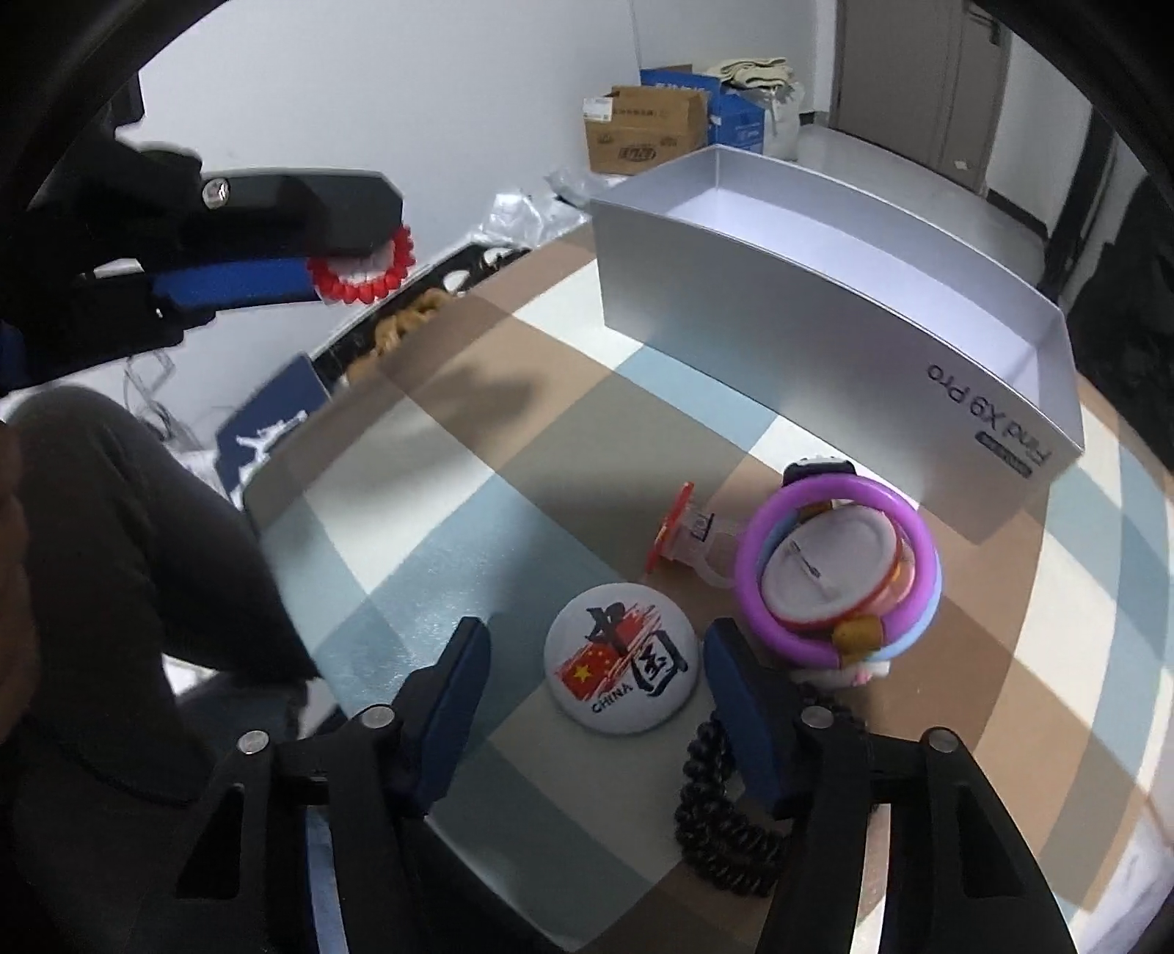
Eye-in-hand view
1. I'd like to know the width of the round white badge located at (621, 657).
The round white badge located at (621, 657): about 4cm.
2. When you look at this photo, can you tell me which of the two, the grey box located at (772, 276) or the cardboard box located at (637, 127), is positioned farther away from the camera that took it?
The cardboard box sits farther back.
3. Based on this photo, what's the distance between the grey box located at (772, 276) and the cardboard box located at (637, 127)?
Around 101cm, point to point.
